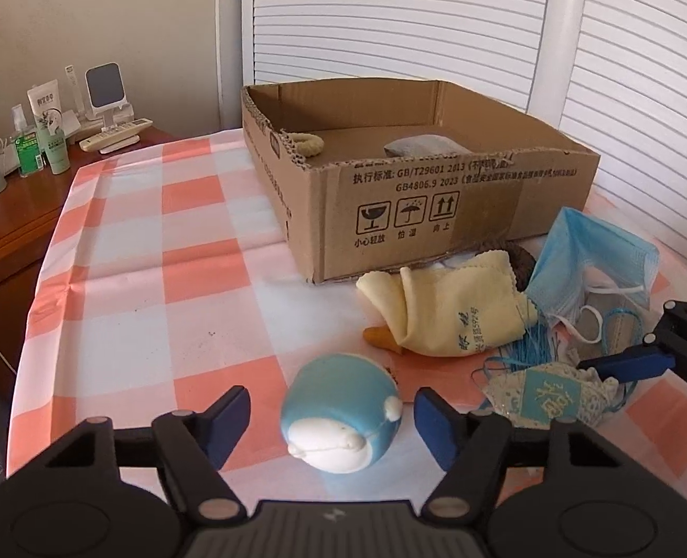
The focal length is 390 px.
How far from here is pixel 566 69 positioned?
0.41m

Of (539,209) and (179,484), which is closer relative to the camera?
(179,484)

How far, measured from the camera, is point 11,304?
0.41 m

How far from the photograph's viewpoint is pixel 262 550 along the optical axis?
46 millimetres

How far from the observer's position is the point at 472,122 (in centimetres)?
41.4

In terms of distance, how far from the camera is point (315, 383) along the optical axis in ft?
0.45

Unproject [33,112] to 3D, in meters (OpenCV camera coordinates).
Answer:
(-0.474, -0.268, 0.420)

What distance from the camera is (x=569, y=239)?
235 millimetres

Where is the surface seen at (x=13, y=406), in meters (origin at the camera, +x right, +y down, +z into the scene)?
(-0.190, 0.070, 0.156)

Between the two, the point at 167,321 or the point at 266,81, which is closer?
the point at 167,321

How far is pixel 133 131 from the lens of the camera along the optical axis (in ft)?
1.92

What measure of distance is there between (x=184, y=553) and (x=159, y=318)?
18.8 cm

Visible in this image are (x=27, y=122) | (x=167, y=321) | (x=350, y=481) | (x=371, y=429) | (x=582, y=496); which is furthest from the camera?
(x=27, y=122)

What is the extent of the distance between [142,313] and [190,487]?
176mm

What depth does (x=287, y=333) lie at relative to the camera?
0.21 meters

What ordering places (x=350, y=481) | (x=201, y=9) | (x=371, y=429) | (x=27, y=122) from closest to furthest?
(x=371, y=429) < (x=350, y=481) < (x=27, y=122) < (x=201, y=9)

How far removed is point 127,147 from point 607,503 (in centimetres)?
72.0

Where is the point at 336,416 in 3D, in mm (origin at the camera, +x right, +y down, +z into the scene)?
(-2, 47, 128)

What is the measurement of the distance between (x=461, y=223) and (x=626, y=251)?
0.12 meters

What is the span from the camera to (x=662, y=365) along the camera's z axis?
0.484 ft

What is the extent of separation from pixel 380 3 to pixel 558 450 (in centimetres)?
74.5

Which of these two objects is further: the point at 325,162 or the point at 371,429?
the point at 325,162

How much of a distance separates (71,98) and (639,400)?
3.245 feet
